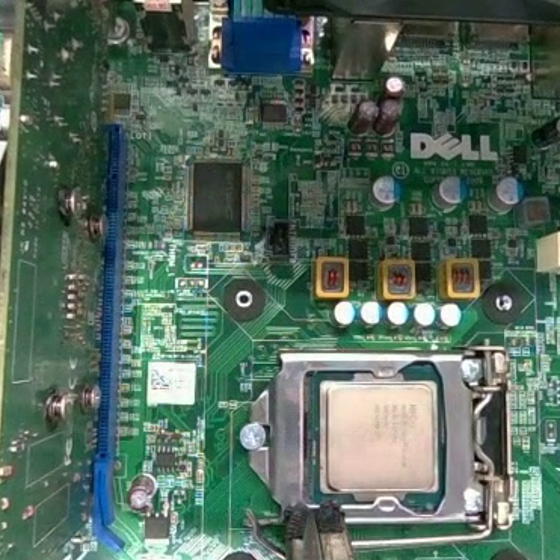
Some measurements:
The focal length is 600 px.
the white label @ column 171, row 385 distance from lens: 6.5in
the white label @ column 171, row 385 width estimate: 0.5in
